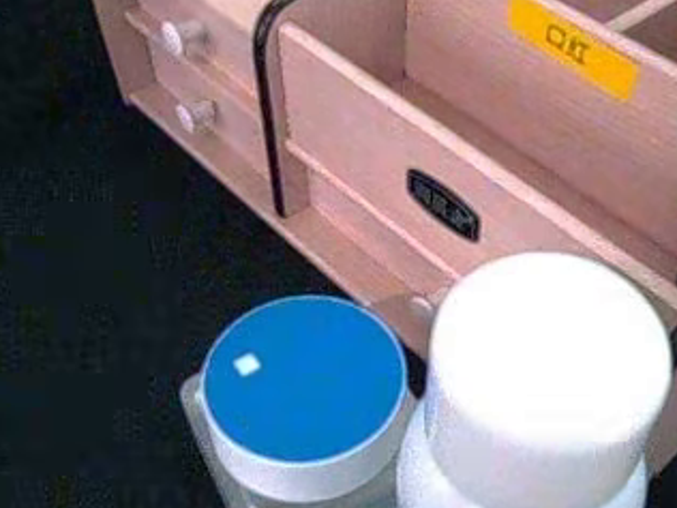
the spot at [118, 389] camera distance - 11.4in.
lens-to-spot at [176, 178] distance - 14.1in.
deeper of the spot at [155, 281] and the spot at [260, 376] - The spot at [155, 281].
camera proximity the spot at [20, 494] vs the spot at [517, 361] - The spot at [517, 361].
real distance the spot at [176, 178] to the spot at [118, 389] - 4.0in.
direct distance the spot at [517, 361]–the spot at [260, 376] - 4.7in.
